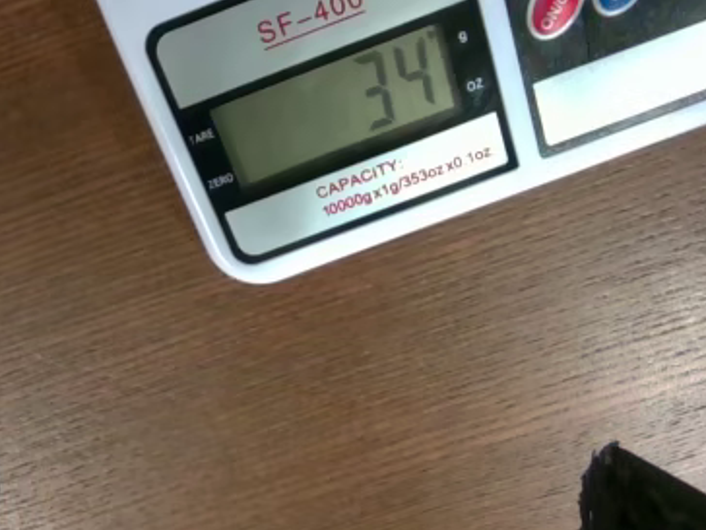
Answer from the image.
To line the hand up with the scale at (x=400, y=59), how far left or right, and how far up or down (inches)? 0.9 to the right; 2.0 up
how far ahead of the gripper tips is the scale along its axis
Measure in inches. 2.7
